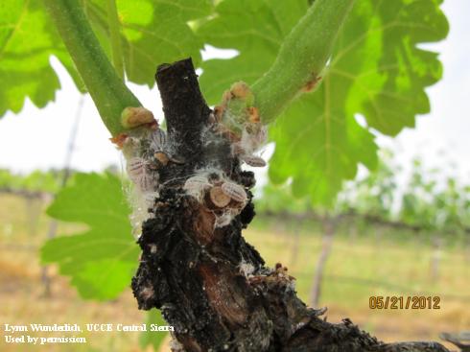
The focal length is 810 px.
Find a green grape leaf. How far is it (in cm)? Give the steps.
Position in the image: (101, 241)
Edges: (87, 174), (101, 299)
Size in the image = √((101 - 87)² + (299 - 174)²) = 126 px
Actual size ≈ 3.7 cm
Distance = focal length × actual size / size in the image = 810 × 3.7 / 126 = 23.8 cm
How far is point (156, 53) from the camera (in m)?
0.18
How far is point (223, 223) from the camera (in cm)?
12.9
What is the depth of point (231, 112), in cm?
13.7
